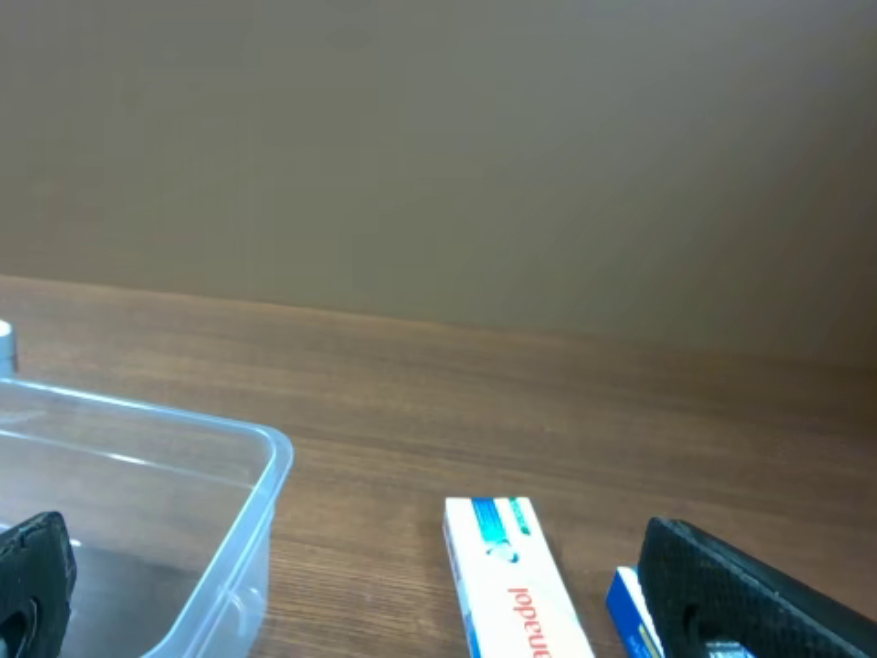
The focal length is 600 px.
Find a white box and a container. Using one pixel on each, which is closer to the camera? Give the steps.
White box: at (521, 622), depth ≈ 27.9 cm
Container: at (161, 477), depth ≈ 31.9 cm
Depths: 27.9 < 31.9
Answer: white box
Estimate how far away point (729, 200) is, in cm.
54.6
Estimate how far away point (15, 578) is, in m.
0.08
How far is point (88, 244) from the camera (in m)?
0.65
